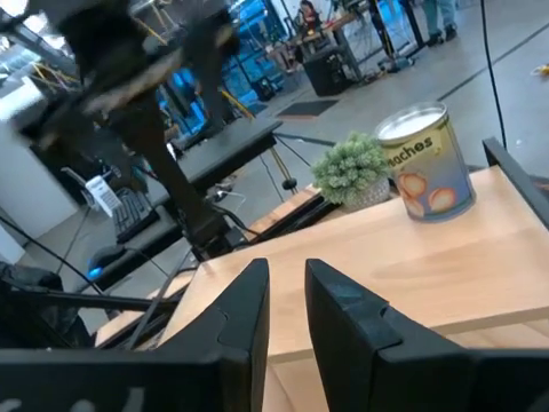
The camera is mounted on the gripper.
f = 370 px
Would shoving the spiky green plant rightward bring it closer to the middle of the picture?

No.

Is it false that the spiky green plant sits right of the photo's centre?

No.

